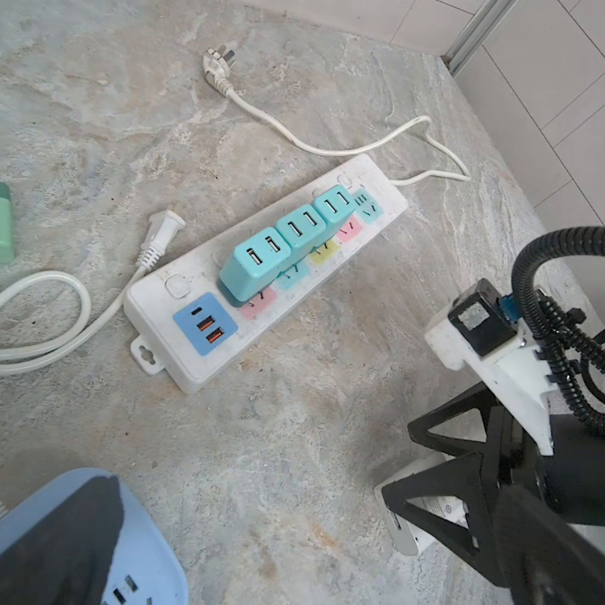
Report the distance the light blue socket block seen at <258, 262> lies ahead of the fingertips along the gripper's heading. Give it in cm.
Approximately 17.6 cm.
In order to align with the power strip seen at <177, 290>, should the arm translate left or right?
left
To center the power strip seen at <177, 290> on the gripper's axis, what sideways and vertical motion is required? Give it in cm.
The alignment correction needed for the power strip seen at <177, 290> in gripper coordinates is 9.3 cm to the left and 5.7 cm down.
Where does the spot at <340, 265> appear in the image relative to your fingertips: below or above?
In the image, the spot at <340, 265> is above the fingertips.
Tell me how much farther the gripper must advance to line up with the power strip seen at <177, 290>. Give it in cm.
Something like 17.8 cm.
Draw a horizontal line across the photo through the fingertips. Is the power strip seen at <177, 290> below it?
No.
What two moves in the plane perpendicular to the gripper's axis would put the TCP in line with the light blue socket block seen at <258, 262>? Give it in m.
Move 0.036 m to the left and 0.036 m down.
